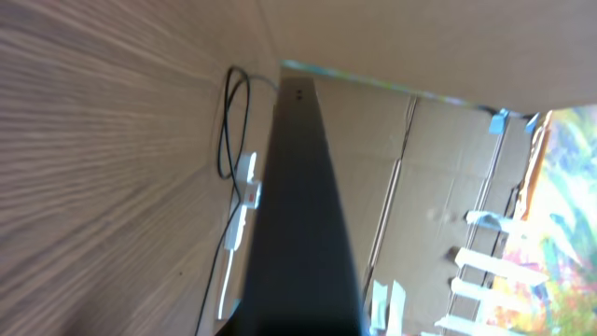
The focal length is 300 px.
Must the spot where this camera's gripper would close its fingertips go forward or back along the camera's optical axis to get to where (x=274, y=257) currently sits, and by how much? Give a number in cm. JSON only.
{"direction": "back", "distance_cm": 4.2}

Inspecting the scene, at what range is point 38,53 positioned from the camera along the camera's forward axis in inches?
5.12

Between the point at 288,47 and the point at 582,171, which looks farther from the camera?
the point at 582,171

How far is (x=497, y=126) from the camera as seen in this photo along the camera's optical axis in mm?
984

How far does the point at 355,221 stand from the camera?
103.8 centimetres

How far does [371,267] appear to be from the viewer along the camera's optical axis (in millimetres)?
1061

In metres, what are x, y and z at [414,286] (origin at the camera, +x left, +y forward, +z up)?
(-0.409, 1.069, -0.416)

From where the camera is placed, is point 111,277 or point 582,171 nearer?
point 111,277

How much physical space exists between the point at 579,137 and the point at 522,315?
0.647 meters

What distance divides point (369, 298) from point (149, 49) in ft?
3.552

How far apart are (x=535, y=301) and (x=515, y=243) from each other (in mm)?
238

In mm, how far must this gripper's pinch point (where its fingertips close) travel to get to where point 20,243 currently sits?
137

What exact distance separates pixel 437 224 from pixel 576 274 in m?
0.530

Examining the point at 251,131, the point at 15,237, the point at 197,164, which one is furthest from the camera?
the point at 251,131

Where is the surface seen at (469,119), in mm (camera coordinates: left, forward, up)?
(-556, 983, 159)

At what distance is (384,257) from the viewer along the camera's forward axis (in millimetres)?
1055

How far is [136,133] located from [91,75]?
0.060m

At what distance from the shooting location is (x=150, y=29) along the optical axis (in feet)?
0.686

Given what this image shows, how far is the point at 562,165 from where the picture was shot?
1.000m

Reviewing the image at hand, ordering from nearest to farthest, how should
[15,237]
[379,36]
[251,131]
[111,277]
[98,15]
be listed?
[15,237] → [98,15] → [111,277] → [379,36] → [251,131]

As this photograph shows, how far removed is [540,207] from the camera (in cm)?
102.2

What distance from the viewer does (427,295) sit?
107.4 cm

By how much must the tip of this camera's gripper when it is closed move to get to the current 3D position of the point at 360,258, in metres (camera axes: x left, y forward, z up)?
(-0.214, 0.961, -0.278)

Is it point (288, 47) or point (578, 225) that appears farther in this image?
point (578, 225)

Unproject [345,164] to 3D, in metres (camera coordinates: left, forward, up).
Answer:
(-0.154, 1.013, 0.013)

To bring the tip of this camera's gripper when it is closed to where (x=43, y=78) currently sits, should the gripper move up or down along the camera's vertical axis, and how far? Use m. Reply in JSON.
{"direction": "up", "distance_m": 0.074}

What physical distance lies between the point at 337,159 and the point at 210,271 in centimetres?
58.9
